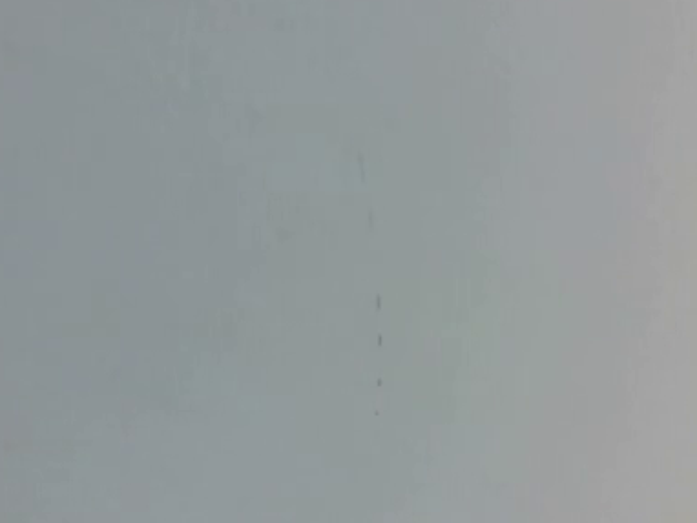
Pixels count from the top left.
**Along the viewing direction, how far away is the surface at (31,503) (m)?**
Depth: 0.533 m.

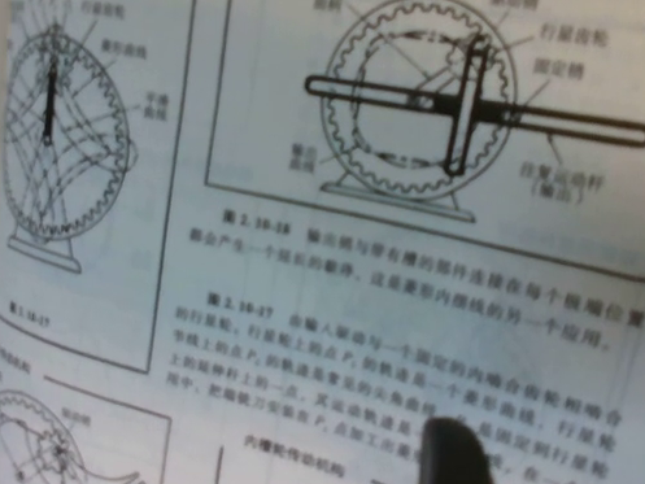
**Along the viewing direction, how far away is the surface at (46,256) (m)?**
Depth: 0.175 m.

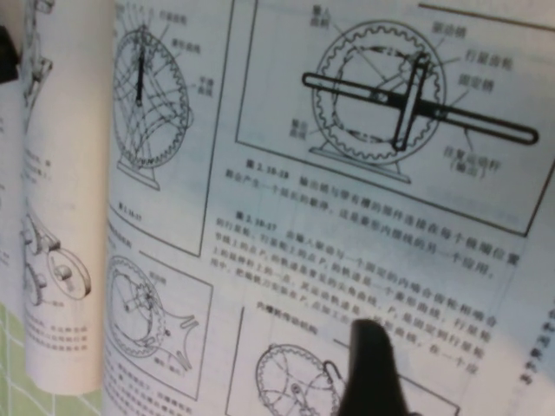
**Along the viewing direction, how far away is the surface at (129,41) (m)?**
Depth: 0.173 m.

